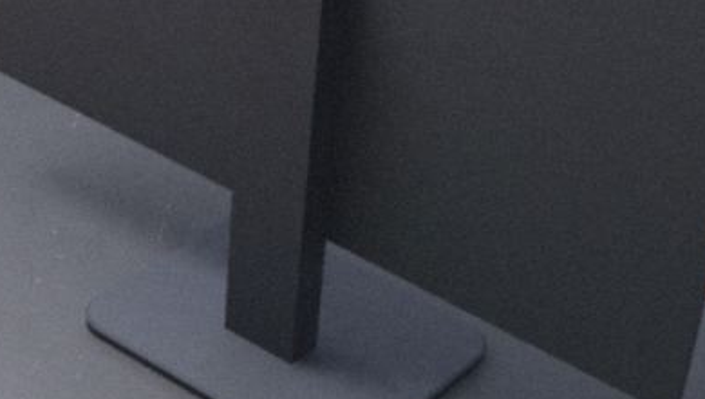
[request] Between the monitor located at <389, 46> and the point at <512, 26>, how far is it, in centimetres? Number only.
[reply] 8.7
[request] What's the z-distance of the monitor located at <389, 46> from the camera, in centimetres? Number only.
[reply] 93.4
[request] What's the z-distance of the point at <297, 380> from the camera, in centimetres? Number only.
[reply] 104.2
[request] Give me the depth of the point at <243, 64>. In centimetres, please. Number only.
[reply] 97.3
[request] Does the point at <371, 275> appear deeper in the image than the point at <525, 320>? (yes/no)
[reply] yes
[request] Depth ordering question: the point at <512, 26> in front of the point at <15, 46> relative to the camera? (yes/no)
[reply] yes
